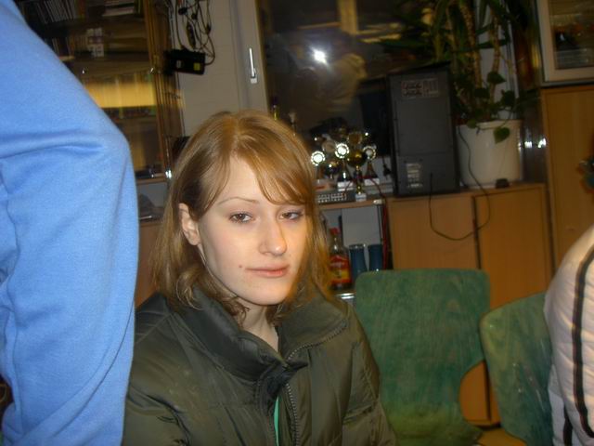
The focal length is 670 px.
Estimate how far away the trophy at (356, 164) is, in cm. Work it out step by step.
Edge pixels: (356, 149), (356, 200)
Actual span ≈ 20.5 cm
Span in pixels = 200 - 149 = 51 px
Depth = focal length · actual span / span in pixels = 670 · 20.5 / 51 = 269.3 cm
